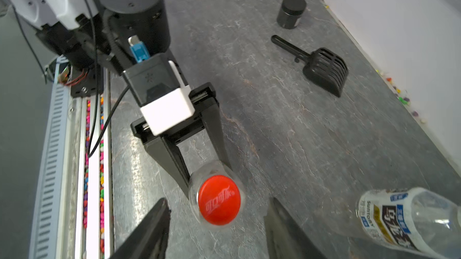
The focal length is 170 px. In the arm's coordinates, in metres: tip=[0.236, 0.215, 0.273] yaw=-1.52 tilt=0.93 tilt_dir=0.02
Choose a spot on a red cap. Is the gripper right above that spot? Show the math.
Red cap: pixel (219, 195)
Spot straight below the gripper: (215, 208)
Gap right in the image ≈ 0.002 m
Gap up in the image ≈ 0.007 m
Image right, in the arm's axes = (cos(yaw), sin(yaw)) = (cos(-1.52), sin(-1.52)) = (0.051, -0.999)
Image up, in the arm's axes = (-sin(yaw), cos(yaw)) = (0.999, 0.051)
Move = gap right × image right + gap up × image up = 0.002 × (0.051, -0.999) + 0.007 × (0.999, 0.051) = (0.007, -0.002) m
Goal = tip + move = (0.236, 0.215) + (0.007, -0.002) = (0.243, 0.213) m
Distance to move = √(0.007² + (-0.002)²) = 0.007 m
Lined up (within 0.02 m)? 0.007 < 0.02, so yes
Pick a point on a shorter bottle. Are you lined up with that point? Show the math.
Shorter bottle: pixel (410, 220)
Spot straight below the gripper: (215, 208)
Gap right in the image ≈ 0.207 m
Gap up in the image ≈ -0.010 m
Image right, in the arm's axes = (cos(yaw), sin(yaw)) = (cos(-1.52), sin(-1.52)) = (0.051, -0.999)
Image up, in the arm's axes = (-sin(yaw), cos(yaw)) = (0.999, 0.051)
Move = gap right × image right + gap up × image up = 0.207 × (0.051, -0.999) + (-0.010) × (0.999, 0.051) = (0.001, -0.207) m
Goal = tip + move = (0.236, 0.215) + (0.001, -0.207) = (0.237, 0.008) m
Distance to move = √(0.001² + (-0.207)²) = 0.207 m
Lined up (within 0.02 m)? 0.207 ≥ 0.02, so no
